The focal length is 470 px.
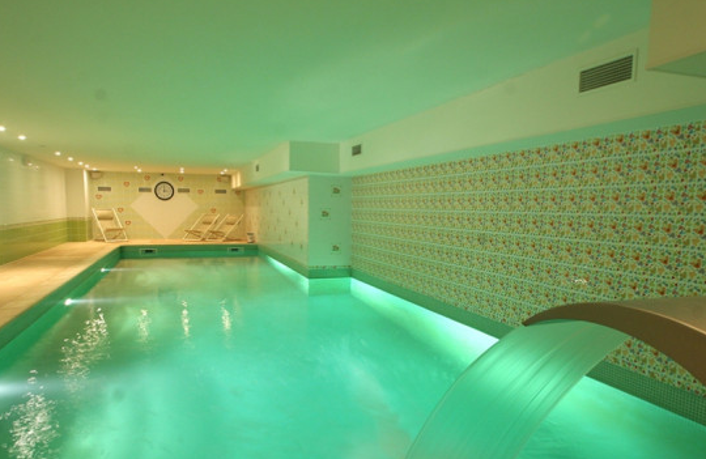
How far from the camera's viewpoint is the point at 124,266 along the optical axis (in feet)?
34.3

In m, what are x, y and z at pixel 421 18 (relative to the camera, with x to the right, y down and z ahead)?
(0.40, -1.24, 2.99)

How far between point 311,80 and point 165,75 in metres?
1.24

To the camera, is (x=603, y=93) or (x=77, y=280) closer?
(x=603, y=93)

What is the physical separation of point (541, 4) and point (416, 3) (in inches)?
27.4

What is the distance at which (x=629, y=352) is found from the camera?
137 inches

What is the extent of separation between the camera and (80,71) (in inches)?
153

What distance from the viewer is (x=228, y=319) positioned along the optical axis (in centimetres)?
574

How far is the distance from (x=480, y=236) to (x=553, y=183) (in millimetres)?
1106

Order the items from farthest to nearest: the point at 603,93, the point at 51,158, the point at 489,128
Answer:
the point at 51,158
the point at 489,128
the point at 603,93

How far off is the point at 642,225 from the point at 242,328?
13.0 feet

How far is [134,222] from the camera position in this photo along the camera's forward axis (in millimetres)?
14051

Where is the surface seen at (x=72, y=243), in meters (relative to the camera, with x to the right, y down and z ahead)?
(-7.49, 0.39, 12.13)

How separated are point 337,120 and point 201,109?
1688 millimetres

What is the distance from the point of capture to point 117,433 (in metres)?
2.82

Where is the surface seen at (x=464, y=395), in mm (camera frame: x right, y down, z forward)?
(534, 806, 2268)

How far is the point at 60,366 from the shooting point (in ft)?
12.9

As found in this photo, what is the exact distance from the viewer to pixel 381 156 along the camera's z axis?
6649 mm

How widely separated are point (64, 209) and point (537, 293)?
12.5 metres

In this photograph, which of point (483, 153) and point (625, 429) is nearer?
point (625, 429)

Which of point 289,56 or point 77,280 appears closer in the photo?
point 289,56

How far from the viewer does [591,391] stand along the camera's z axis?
377cm

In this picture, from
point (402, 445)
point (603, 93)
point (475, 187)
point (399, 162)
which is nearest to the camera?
point (402, 445)
